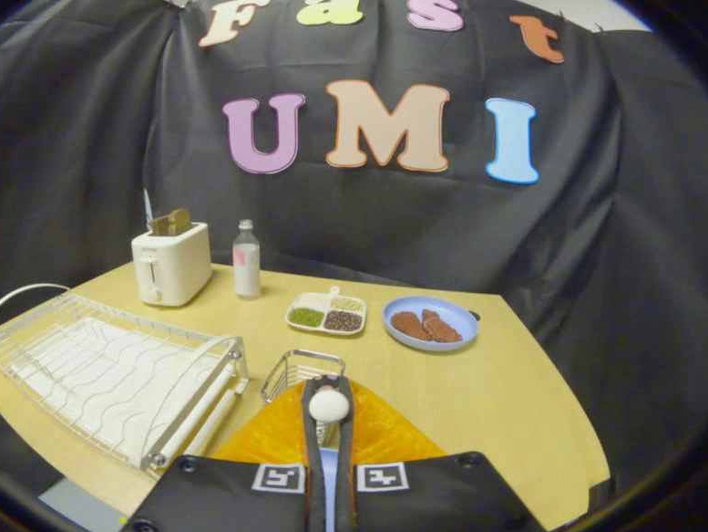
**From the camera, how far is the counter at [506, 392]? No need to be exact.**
16 inches

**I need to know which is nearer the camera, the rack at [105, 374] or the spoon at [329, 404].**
the spoon

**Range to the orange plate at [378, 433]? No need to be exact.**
4 inches

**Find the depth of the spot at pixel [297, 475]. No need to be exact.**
2 inches

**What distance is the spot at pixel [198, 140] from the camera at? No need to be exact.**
35 inches

